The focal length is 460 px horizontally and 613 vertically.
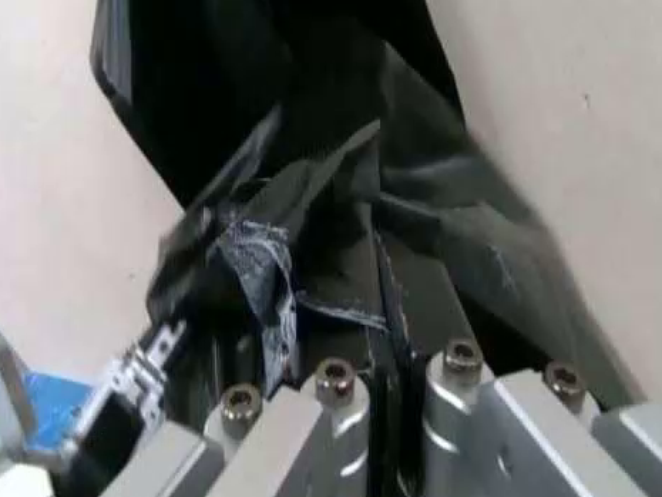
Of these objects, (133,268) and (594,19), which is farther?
(133,268)

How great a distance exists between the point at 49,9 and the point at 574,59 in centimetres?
47.1

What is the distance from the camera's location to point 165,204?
50.5 centimetres

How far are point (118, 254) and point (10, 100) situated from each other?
0.170m

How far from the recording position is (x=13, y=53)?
0.460 metres

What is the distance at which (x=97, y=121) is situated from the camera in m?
0.476

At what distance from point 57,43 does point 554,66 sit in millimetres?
457

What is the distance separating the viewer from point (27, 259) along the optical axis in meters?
0.591

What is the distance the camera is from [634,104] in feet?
1.212

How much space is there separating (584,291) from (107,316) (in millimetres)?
566

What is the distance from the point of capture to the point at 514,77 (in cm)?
37.8

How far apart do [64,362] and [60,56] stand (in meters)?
0.374

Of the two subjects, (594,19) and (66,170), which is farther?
(66,170)

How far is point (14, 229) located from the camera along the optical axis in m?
0.571

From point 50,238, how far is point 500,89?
0.533 meters

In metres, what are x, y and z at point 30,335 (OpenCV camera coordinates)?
(-0.447, 0.097, 0.661)

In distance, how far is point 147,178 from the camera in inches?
19.51

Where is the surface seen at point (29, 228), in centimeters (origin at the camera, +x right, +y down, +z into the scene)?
(-38.4, -1.9, 56.6)

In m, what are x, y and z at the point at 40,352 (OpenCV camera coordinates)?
(-0.439, 0.118, 0.672)

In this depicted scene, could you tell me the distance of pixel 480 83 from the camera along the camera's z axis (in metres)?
0.385
